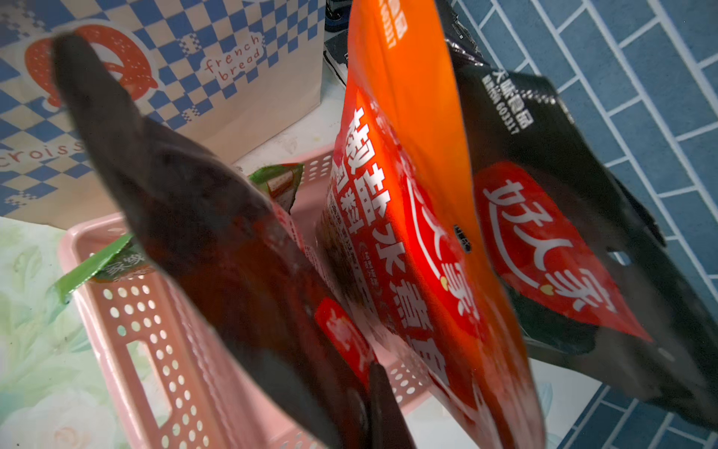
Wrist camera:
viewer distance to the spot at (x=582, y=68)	34.3 cm
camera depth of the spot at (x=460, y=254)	8.1 cm
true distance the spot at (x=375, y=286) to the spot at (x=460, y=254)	8.1 cm
